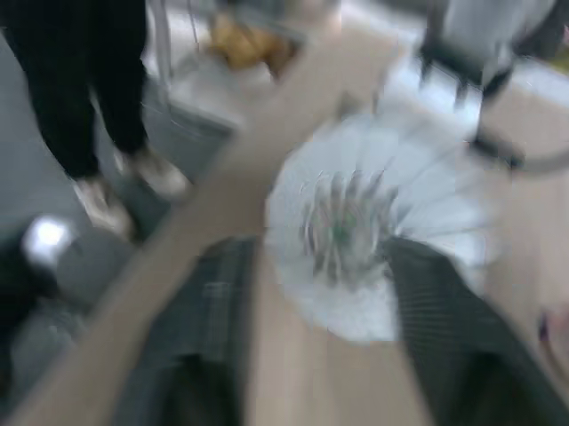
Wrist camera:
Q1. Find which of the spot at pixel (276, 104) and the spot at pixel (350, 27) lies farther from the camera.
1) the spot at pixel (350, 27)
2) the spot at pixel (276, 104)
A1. 1) the spot at pixel (350, 27)

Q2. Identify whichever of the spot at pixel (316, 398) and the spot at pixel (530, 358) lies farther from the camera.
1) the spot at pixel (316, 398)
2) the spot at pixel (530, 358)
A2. 1) the spot at pixel (316, 398)

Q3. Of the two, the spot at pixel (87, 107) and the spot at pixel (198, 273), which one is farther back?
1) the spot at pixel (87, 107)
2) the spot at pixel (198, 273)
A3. 1) the spot at pixel (87, 107)

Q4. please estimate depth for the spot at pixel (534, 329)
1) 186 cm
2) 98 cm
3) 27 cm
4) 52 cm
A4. 3) 27 cm

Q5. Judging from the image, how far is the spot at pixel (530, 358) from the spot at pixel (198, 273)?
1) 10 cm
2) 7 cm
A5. 2) 7 cm

